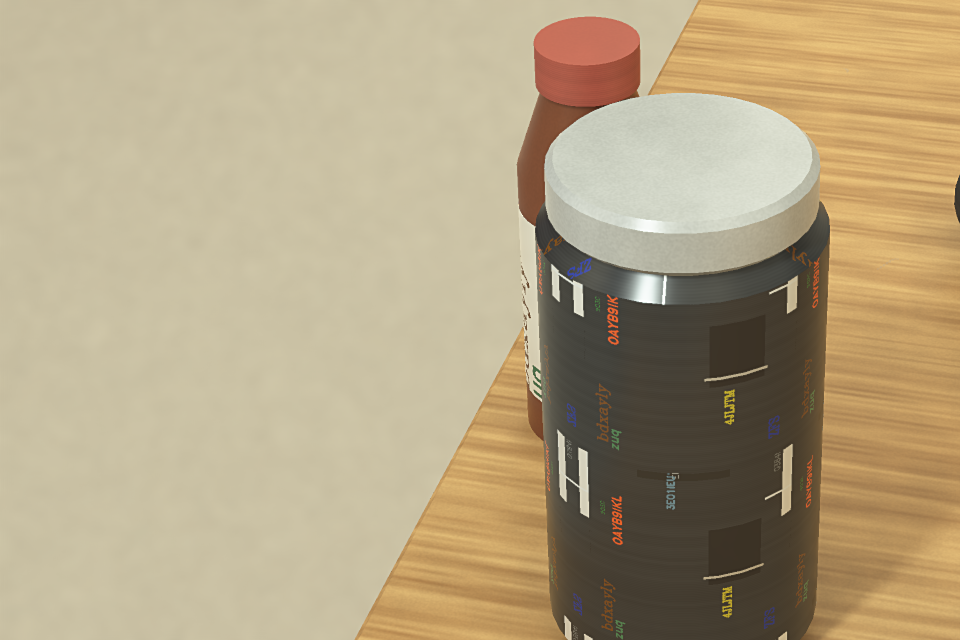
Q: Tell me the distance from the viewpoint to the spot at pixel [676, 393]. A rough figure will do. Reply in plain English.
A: Roughly 0.6 m.
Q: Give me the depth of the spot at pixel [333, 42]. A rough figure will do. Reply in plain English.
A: Maybe 2.7 m.
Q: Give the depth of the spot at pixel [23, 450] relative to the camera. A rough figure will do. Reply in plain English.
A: Somewhere near 2.1 m.
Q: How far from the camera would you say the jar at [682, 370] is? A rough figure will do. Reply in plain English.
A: 0.6 m, roughly.
